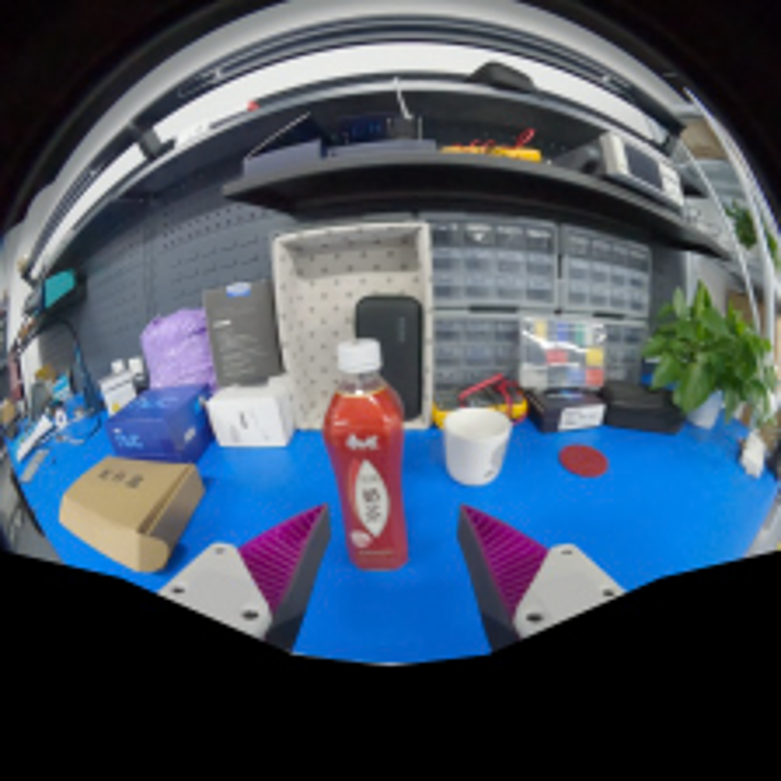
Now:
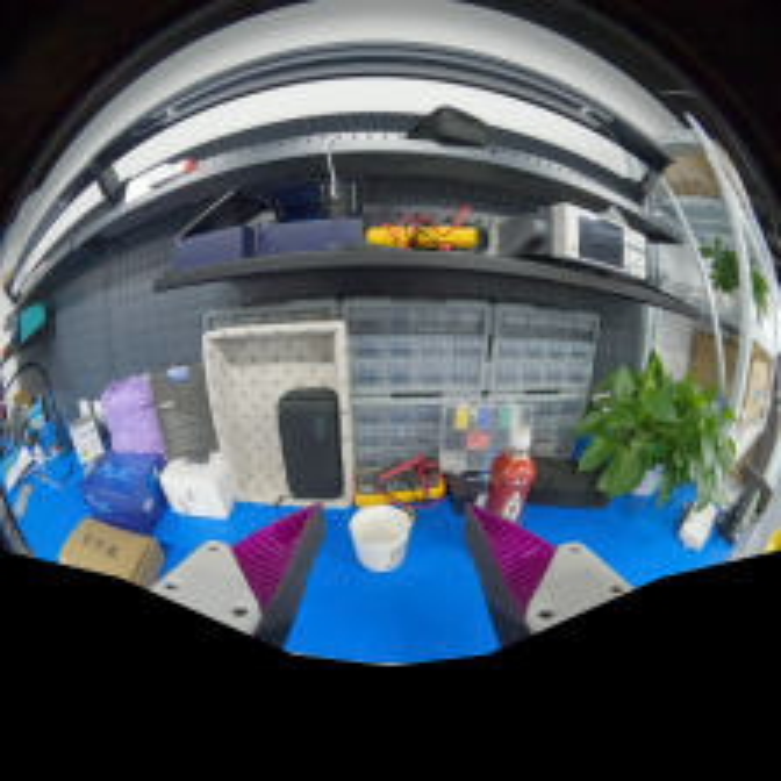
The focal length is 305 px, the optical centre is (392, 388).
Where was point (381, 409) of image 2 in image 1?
[459, 323]
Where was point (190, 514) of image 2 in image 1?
[239, 445]
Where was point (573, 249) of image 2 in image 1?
[623, 167]
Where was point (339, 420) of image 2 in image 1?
[423, 321]
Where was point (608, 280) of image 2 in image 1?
[654, 203]
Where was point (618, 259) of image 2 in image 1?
[660, 184]
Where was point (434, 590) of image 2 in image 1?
[536, 503]
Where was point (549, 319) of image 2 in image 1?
[608, 244]
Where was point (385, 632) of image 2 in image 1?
hidden
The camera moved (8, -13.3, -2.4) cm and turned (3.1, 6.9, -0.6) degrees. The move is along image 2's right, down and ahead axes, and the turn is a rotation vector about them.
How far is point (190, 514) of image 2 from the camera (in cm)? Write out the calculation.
Match in image 1: (239, 445)
Lens distortion: too large to triangulate
Depth by eye: about 49.0 cm
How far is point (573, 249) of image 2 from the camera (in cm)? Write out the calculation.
Match in image 1: (623, 167)
Lens distortion: too large to triangulate
Depth by eye: about 33.2 cm
